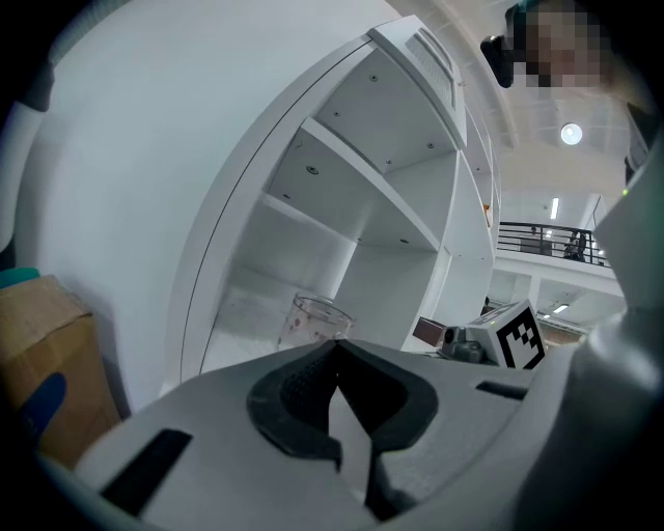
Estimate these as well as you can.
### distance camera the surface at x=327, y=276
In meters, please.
0.421 meters

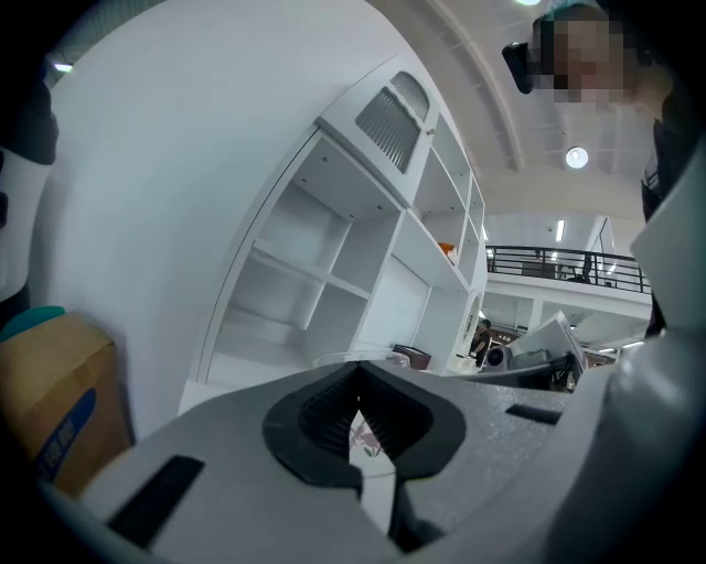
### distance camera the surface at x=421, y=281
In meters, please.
0.944 meters

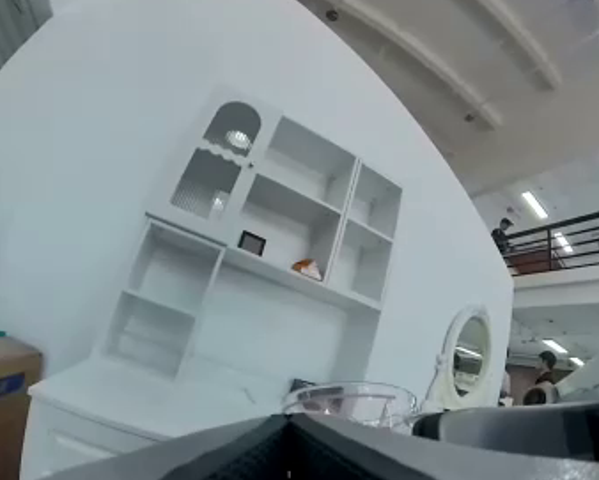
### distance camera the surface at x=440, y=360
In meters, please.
1.511 meters

